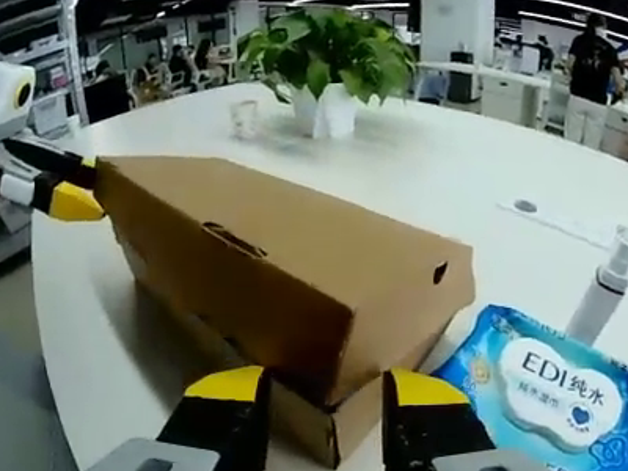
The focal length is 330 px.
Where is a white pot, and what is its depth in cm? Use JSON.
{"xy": [327, 116], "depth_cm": 69.3}
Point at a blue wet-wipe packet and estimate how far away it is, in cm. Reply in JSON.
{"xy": [553, 399], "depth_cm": 15.3}
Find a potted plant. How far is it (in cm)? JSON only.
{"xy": [327, 62], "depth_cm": 59.8}
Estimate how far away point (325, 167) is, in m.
0.588
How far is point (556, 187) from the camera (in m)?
0.506
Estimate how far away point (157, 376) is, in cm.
22.2
